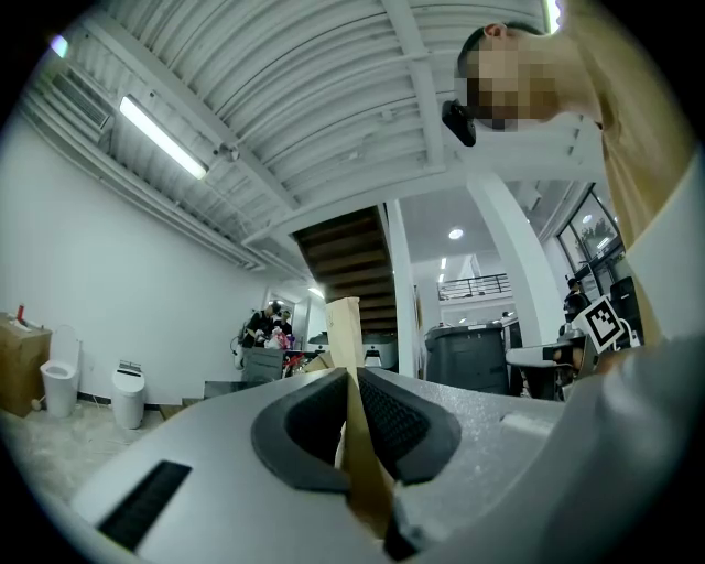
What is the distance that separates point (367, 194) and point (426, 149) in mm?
774

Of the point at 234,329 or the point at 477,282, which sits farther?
the point at 477,282

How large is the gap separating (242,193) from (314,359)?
2.234 meters

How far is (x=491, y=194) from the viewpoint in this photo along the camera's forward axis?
103.5 cm

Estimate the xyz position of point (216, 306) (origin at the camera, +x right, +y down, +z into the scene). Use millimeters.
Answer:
(-2273, 380, 2315)

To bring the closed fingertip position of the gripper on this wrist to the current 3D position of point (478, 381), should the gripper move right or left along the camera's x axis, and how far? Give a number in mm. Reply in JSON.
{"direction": "right", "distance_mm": 840}

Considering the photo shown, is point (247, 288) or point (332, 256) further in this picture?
point (247, 288)

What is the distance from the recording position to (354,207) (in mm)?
1816

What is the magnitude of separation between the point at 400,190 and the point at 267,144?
4.787ft

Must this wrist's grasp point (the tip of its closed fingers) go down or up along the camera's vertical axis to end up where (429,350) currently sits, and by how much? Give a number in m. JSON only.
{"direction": "down", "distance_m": 0.462}

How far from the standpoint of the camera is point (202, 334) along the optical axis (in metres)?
2.003

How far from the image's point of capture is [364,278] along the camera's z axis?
255.3 centimetres

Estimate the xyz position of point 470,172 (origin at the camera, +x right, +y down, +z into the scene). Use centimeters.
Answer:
(113.1, -107.3, 122.3)

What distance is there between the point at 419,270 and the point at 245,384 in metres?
7.324

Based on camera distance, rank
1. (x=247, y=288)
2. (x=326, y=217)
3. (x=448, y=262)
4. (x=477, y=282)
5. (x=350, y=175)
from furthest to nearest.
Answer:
(x=448, y=262)
(x=477, y=282)
(x=247, y=288)
(x=326, y=217)
(x=350, y=175)

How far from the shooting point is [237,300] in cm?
270.4

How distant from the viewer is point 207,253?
7.429 feet

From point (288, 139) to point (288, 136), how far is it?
35 mm

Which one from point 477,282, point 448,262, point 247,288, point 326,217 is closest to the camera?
point 326,217

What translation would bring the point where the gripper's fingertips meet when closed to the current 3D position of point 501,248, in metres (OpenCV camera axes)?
(1.147, -0.331, 0.916)

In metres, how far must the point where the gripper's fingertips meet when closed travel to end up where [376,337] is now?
2.070

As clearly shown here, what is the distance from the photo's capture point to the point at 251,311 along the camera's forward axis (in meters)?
2.952

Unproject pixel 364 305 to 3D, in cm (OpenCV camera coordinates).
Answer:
(19.8, 38.5, 292.2)

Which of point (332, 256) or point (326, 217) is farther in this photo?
point (332, 256)

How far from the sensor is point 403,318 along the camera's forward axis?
47.09 inches

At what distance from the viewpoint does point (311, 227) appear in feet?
7.870

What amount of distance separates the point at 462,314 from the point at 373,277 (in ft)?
20.834
